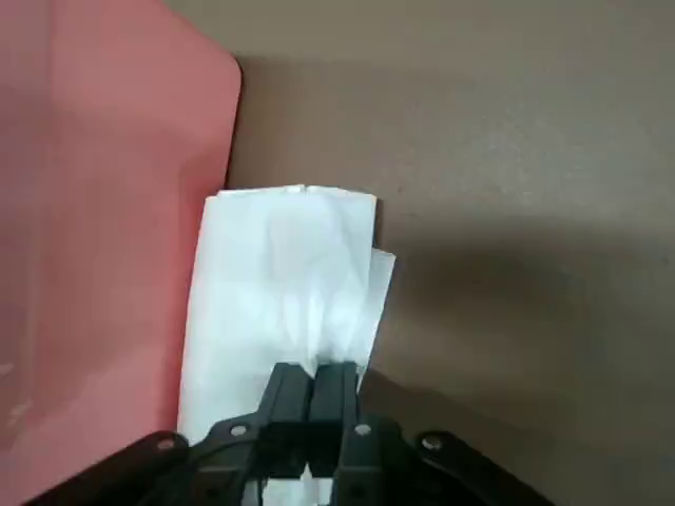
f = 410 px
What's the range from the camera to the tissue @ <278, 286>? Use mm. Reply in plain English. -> It's about 166 millimetres away.
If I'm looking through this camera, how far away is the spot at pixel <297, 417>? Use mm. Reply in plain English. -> It's roughly 111 millimetres from the lens.
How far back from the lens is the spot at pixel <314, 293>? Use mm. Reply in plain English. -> That's 161 millimetres.
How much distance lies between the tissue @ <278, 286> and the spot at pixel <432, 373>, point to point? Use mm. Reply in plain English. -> ~71 millimetres
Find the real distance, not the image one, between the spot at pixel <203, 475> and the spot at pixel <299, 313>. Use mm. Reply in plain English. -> Straight line: 83 millimetres.
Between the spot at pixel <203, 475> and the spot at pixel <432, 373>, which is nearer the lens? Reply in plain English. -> The nearer one is the spot at pixel <203, 475>.
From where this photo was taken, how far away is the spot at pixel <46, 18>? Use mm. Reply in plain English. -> I'd say 98 millimetres.
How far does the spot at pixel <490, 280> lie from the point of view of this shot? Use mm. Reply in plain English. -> The depth is 151 millimetres.
